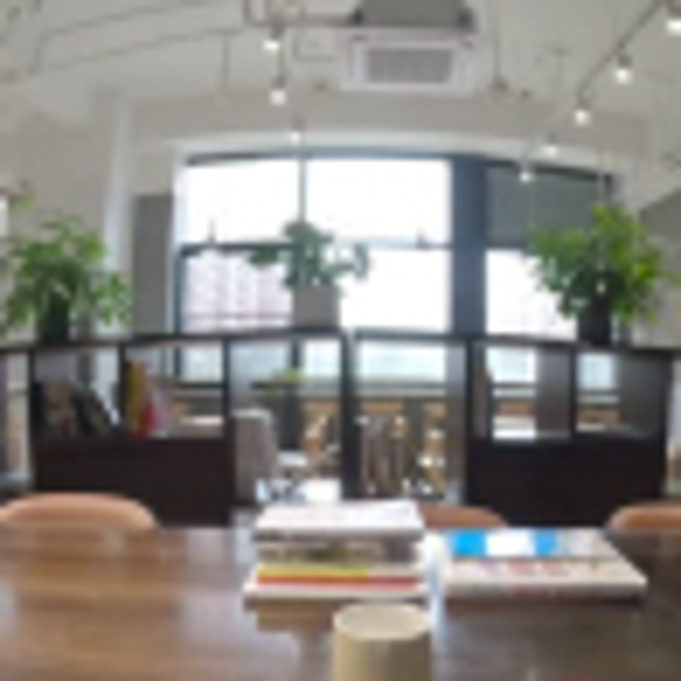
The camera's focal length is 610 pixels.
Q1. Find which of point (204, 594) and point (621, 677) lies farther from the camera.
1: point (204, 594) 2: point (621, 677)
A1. 1: point (204, 594)

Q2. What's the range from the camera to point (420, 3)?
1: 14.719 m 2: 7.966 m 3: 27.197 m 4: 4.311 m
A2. 4: 4.311 m

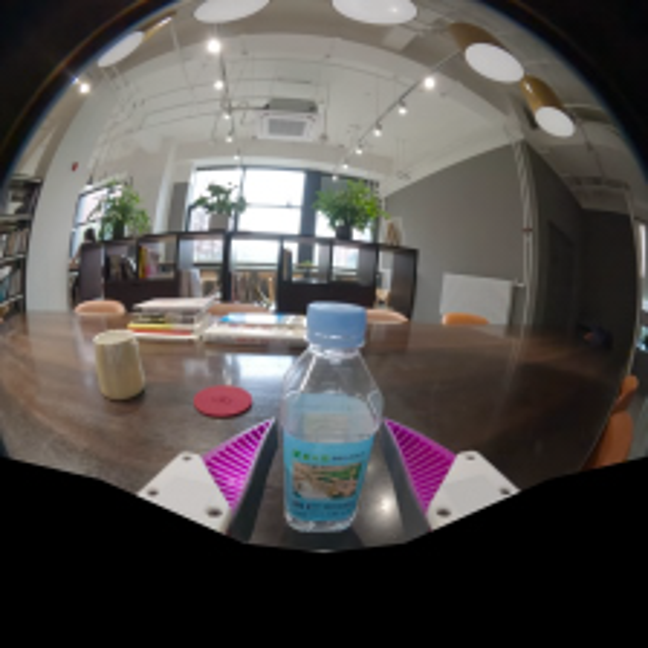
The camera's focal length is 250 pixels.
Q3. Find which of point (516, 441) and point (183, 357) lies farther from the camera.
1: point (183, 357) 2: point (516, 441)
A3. 1: point (183, 357)

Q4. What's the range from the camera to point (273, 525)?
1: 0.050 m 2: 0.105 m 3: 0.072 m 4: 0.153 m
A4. 4: 0.153 m

